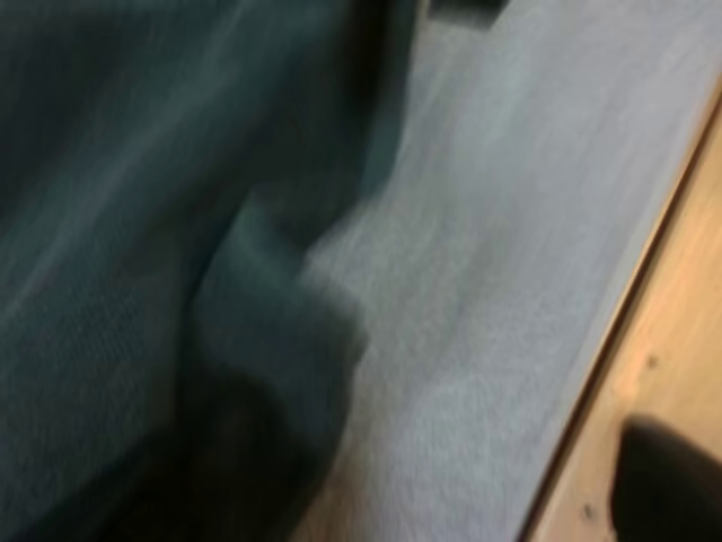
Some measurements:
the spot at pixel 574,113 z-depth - 0.298 meters.
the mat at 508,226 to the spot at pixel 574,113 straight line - 0.060 meters.
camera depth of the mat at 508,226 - 0.284 meters.
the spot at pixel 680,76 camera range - 0.311 meters.
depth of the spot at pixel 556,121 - 0.296 meters.
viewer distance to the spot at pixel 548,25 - 0.303 meters.
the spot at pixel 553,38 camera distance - 0.302 meters.
